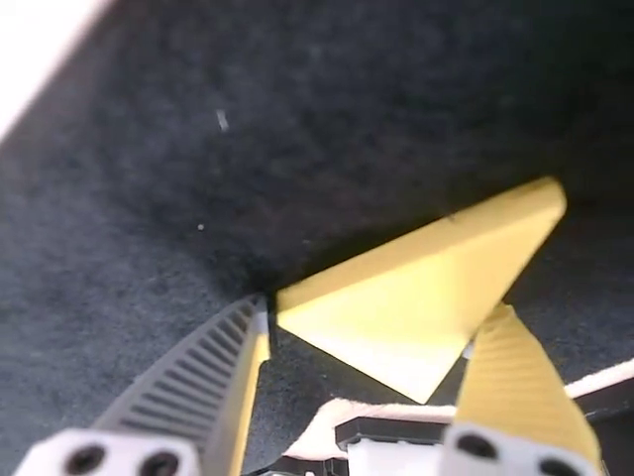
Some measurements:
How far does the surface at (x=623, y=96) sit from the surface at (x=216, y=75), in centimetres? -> Somewhere around 7.4 centimetres.
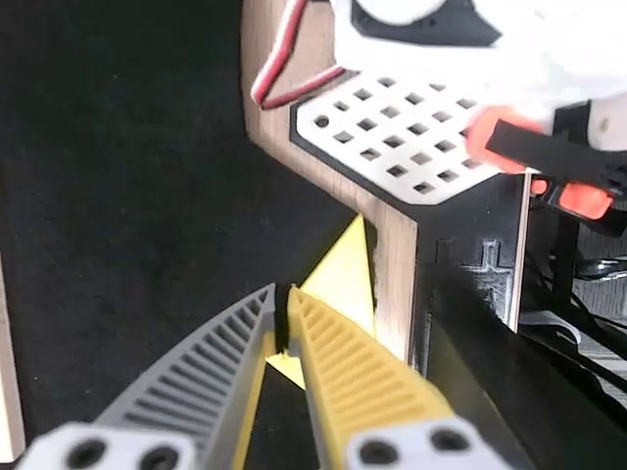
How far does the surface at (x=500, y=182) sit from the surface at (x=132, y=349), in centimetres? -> Somewhere around 15.8 centimetres.
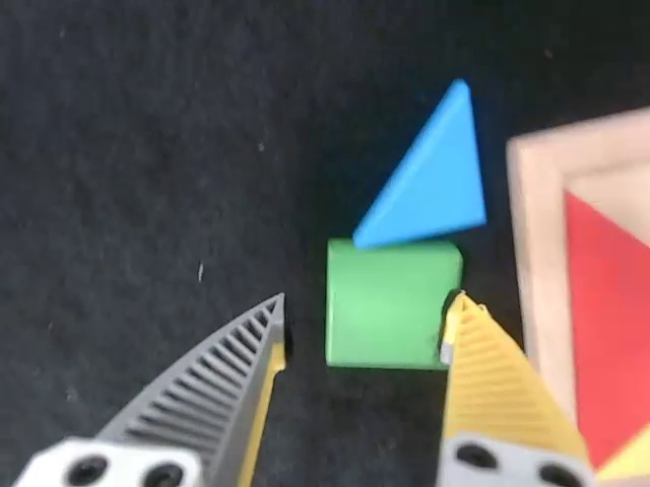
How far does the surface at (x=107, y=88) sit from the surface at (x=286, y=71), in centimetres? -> Somewhere around 4.3 centimetres.
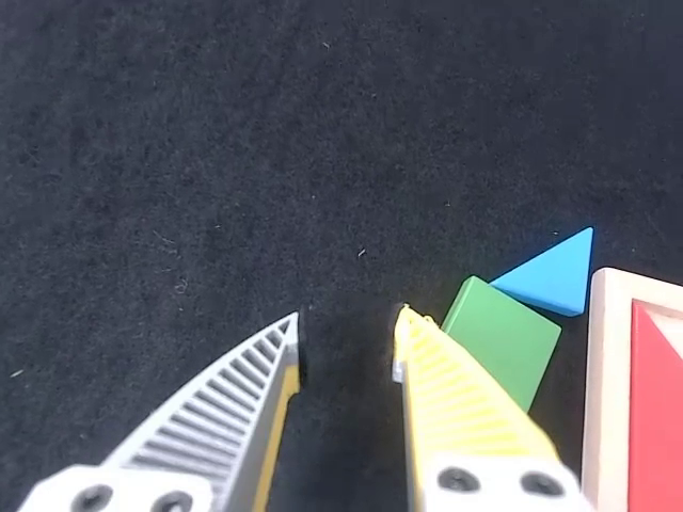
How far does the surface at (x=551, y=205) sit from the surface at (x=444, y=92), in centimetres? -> Somewhere around 6.2 centimetres.
